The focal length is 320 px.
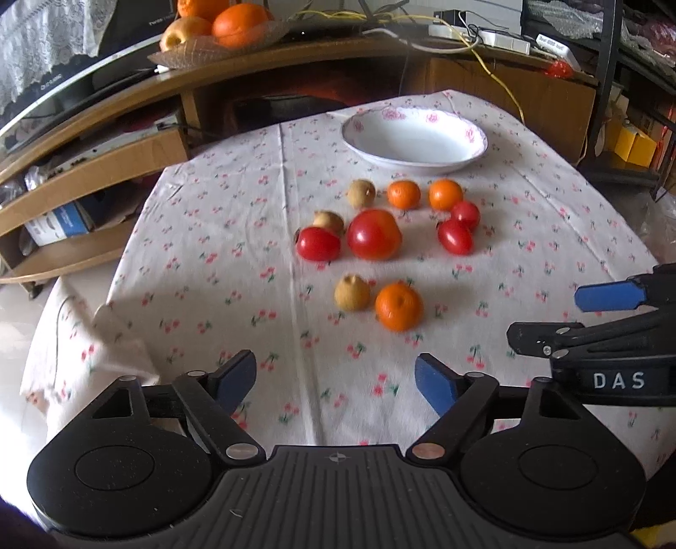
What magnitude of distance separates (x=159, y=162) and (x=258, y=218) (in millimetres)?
256

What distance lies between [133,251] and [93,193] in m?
0.466

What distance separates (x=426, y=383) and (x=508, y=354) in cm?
10.9

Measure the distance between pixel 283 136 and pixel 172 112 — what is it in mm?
201

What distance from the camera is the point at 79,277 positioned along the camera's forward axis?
0.635 metres

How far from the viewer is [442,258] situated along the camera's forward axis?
0.253 metres

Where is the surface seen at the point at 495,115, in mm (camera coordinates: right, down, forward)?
(270, -290, 433)

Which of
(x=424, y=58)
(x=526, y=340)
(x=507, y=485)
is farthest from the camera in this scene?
(x=424, y=58)

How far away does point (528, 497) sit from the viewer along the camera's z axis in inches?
1.60

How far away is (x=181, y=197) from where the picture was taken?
0.346 m

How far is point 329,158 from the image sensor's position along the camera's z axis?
0.375 metres

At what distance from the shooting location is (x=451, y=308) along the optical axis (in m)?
0.222

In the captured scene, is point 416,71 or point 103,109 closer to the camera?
point 103,109

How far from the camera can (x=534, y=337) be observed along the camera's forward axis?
140 mm

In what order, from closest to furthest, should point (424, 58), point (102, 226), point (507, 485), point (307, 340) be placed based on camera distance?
point (507, 485), point (307, 340), point (424, 58), point (102, 226)

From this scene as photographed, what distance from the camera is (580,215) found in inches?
10.88

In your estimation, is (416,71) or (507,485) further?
(416,71)

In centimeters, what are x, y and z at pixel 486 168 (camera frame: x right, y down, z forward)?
(18.5, -14.5, 34.0)

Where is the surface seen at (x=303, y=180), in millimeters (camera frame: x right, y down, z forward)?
(-39, -120, 346)

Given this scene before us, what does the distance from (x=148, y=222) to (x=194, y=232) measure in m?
0.080

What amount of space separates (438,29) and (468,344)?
71.6cm

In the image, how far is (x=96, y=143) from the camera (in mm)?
408

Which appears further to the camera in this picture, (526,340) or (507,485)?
(526,340)
